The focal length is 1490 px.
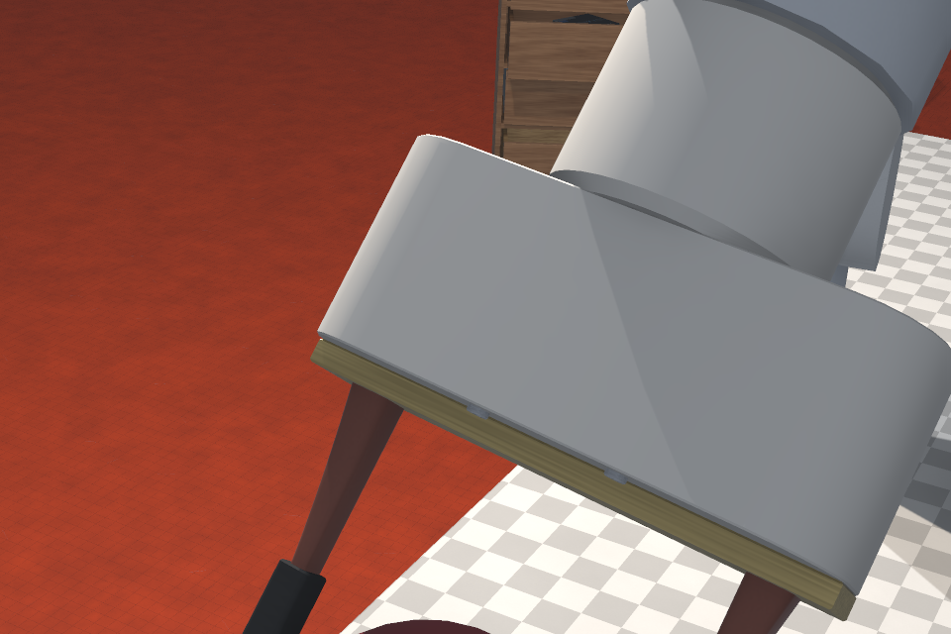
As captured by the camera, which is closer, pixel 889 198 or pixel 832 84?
pixel 832 84

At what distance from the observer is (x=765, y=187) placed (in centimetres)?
30.4

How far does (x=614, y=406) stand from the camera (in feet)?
0.986

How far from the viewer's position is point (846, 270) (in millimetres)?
792

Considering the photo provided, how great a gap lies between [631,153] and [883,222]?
48.6cm

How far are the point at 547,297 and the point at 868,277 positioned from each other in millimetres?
770

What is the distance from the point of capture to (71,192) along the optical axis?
9.713 feet

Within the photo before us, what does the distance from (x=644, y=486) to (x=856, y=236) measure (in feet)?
1.553

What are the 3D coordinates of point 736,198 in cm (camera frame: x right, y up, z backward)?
(5.3, 2.4, -30.3)

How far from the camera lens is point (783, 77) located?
30.6 cm

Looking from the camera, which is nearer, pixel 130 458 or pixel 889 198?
pixel 889 198

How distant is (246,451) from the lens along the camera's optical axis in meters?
2.095

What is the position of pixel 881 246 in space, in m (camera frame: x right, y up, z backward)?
(0.216, 0.038, -0.789)

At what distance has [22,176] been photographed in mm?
3029

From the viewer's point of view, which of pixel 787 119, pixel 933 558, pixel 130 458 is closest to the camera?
pixel 787 119

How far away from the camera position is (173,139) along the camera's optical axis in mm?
3272

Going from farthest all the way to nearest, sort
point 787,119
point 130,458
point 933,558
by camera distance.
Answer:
1. point 130,458
2. point 933,558
3. point 787,119

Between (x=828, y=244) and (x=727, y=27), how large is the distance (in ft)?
0.166

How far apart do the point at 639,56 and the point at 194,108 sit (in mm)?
3256

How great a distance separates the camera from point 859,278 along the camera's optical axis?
103.5cm

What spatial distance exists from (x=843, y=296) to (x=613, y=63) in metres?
0.076

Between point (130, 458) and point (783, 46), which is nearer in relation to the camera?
point (783, 46)

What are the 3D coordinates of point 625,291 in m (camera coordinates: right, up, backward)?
(0.031, 0.005, -0.307)
